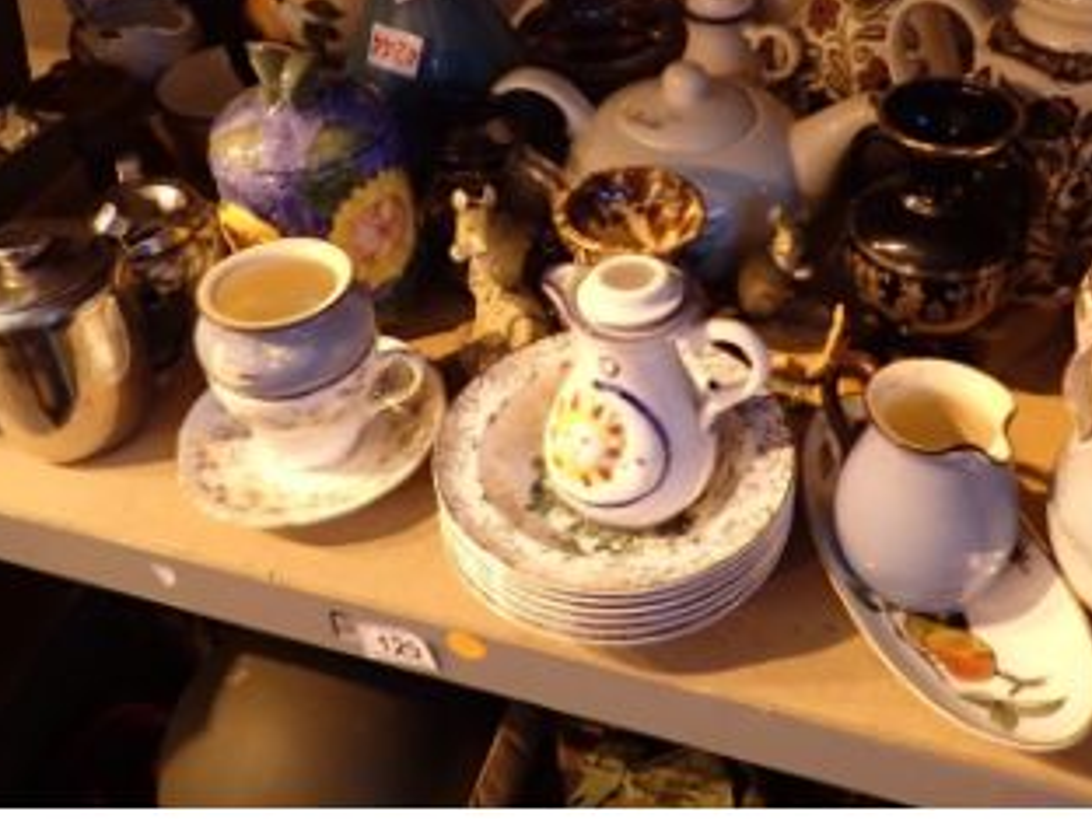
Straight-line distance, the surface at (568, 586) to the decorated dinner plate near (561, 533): 0.040 m.
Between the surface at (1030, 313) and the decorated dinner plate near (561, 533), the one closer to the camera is the decorated dinner plate near (561, 533).
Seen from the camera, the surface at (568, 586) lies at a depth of 0.925 m.
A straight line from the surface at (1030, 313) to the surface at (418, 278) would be 0.374 m long.
